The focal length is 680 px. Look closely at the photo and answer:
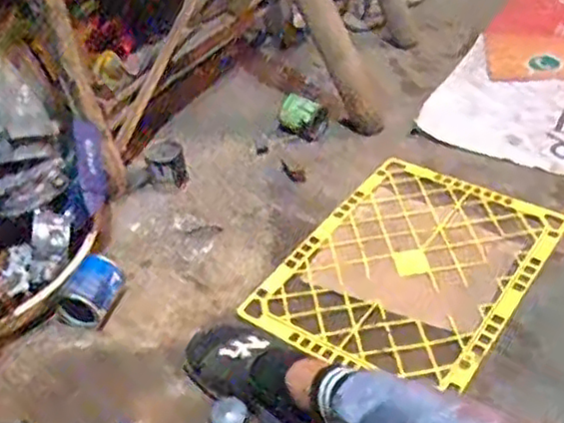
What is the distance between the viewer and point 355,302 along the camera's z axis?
0.953 m

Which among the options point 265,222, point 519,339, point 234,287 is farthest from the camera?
point 265,222

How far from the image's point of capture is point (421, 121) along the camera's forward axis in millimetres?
1252

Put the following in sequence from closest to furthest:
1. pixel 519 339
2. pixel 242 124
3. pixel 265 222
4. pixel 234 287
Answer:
pixel 519 339 → pixel 234 287 → pixel 265 222 → pixel 242 124

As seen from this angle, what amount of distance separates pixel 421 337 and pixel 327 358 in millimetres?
127

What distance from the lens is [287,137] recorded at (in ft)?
4.082

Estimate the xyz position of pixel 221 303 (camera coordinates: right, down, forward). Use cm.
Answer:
(-8.7, 13.2, 98.5)

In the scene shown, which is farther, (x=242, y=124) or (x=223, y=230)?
(x=242, y=124)

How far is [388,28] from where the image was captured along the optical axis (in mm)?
1508

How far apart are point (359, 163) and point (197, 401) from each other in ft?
1.705

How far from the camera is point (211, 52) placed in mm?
1323

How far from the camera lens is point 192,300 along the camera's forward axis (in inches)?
39.22

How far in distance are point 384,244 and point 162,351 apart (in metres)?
0.361

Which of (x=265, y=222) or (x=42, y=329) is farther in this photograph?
(x=265, y=222)

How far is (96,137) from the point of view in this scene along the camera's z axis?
110.4 centimetres

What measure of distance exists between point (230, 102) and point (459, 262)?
54.9 centimetres

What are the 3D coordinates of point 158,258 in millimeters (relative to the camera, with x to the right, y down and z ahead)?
(-192, 74, 1073)

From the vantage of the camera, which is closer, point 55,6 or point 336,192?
point 55,6

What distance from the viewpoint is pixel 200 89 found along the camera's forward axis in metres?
1.332

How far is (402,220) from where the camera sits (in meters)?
1.065

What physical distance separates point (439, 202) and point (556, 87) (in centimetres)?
42.0

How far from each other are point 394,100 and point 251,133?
277 millimetres

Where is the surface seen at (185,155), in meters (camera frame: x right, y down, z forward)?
(-0.172, -0.100, 1.224)
